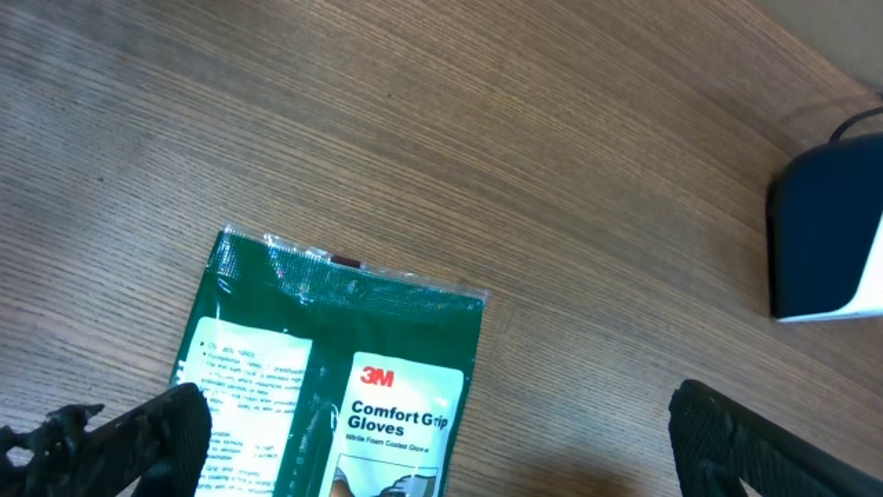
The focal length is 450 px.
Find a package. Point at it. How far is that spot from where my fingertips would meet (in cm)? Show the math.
Where the fingertips would meet: pixel (438, 408), depth ≈ 9.5 cm
Package: pixel (326, 354), depth ≈ 21.1 cm
Ahead = object depth − fingertip depth = 21.1 − 9.5 = 11.6 cm
Right of the fingertips ≈ -5.4 cm
Down from the fingertips ≈ 1.6 cm
Straight-line distance = √(ahead² + right² + down²) = √(11.6² + (-5.4)² + 1.6²) = 12.9 cm
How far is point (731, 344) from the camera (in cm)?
30.4
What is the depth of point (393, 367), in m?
0.219
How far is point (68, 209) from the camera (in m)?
0.194
